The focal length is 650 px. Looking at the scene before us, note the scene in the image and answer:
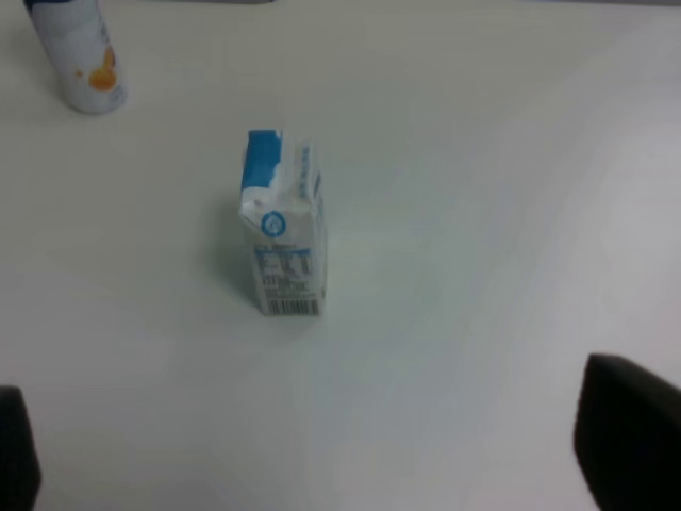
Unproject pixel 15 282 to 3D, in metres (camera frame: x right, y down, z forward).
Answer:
(-0.220, 0.009, 0.437)

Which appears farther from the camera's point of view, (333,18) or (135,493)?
(333,18)

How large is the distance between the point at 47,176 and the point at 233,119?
0.14 meters

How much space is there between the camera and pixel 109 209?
0.47m

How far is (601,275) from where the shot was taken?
43.1 cm

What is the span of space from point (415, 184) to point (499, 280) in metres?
0.10

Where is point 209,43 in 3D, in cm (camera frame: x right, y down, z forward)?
(-11.9, -19.6, 56.9)

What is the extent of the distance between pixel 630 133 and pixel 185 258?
34.3 centimetres

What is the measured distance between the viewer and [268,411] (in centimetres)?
38.4

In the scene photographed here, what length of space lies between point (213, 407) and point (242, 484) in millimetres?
50

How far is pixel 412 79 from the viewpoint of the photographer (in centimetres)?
53.9

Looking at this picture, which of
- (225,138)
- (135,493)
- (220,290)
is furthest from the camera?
(225,138)

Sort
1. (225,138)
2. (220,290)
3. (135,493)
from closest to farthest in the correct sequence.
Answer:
(135,493)
(220,290)
(225,138)

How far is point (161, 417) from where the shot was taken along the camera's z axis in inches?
15.10

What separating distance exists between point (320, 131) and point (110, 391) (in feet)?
0.81

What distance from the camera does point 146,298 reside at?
0.43 meters

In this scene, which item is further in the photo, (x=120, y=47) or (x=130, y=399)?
(x=120, y=47)

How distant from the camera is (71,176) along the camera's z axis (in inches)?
19.19

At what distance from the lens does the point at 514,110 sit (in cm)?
51.7

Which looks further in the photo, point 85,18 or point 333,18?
point 333,18

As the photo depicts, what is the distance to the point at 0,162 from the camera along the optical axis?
0.50 m

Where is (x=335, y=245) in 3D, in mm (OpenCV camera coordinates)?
(-8, -16, 449)

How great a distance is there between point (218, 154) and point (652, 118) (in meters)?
0.34
